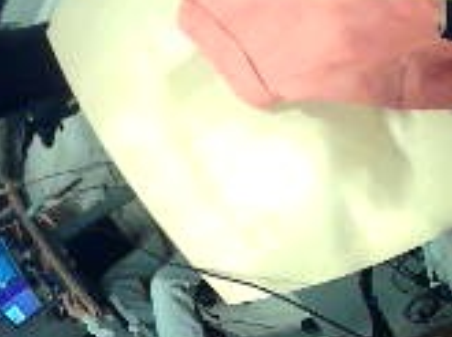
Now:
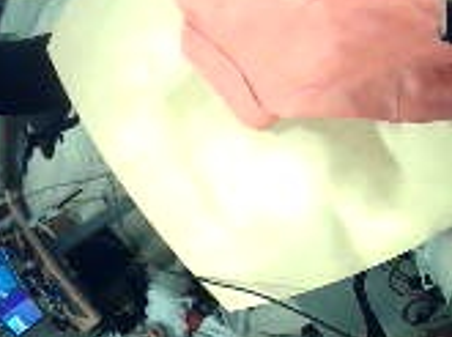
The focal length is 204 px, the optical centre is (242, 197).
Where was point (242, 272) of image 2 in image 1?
[241, 264]
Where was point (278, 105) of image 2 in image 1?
[281, 85]
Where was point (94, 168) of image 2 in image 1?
[94, 157]
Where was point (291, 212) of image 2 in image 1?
[294, 202]
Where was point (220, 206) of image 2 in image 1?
[219, 195]
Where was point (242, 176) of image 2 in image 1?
[243, 163]
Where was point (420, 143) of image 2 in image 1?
[427, 138]
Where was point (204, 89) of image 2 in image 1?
[204, 70]
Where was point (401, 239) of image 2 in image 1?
[407, 234]
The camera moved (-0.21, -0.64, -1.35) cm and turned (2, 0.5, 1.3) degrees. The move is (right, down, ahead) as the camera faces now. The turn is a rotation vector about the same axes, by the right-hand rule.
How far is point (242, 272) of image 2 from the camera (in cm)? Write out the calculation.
Match in image 1: (241, 264)
Lens distortion: small
Corrected for the turn = (241, 264) rotated by (-2, -0.5, -1.3) degrees = (241, 272)
Shift in x = 241 − 242 = -1 px, too small to triangulate
Depth by eye ≈ 34.9 cm
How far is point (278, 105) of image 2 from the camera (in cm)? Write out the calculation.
Match in image 1: (281, 85)
Lens distortion: too large to triangulate
Depth by eye ≈ 18.5 cm
